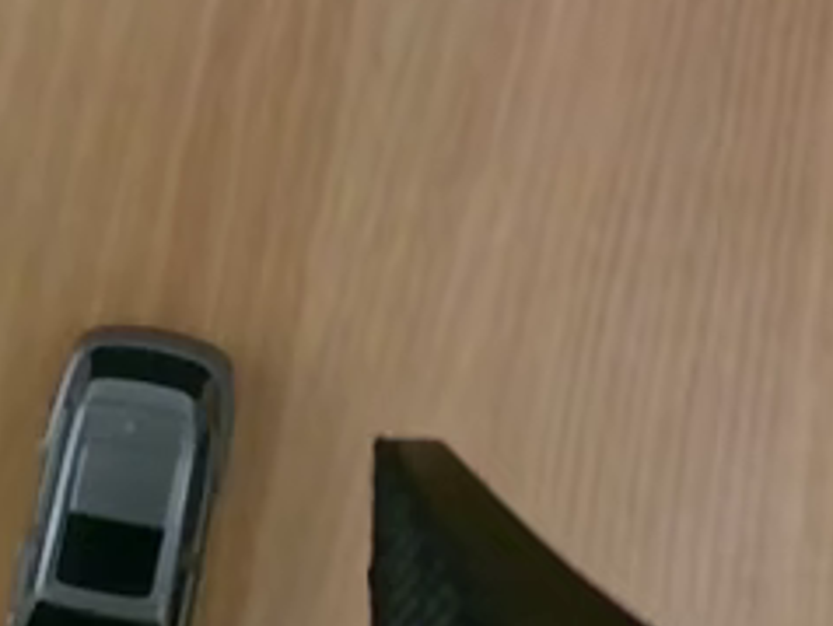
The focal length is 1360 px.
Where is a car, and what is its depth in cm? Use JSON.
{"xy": [141, 403], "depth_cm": 19.4}
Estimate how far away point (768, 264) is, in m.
0.229
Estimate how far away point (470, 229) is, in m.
0.225
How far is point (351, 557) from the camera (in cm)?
21.4
